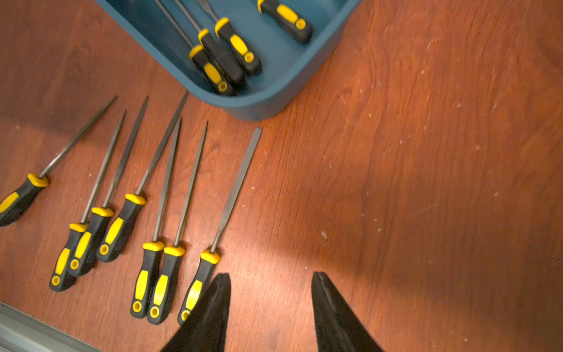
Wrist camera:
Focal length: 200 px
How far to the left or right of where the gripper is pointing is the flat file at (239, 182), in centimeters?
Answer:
left by 3.6
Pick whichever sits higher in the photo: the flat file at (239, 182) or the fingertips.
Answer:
the flat file at (239, 182)
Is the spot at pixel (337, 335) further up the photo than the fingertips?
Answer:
no
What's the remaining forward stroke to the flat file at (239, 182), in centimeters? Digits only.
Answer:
10.5
